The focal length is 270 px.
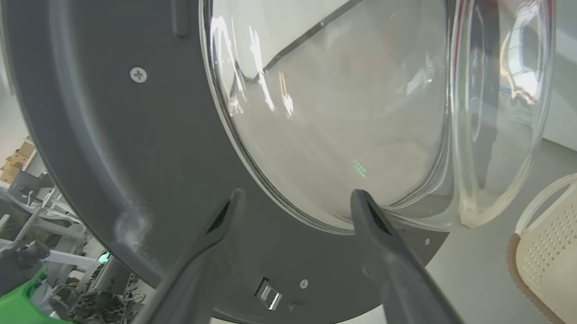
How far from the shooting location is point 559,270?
331 millimetres

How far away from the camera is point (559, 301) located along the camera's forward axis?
12.85 inches

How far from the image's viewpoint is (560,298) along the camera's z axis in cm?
32.8

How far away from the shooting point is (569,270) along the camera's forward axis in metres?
0.330
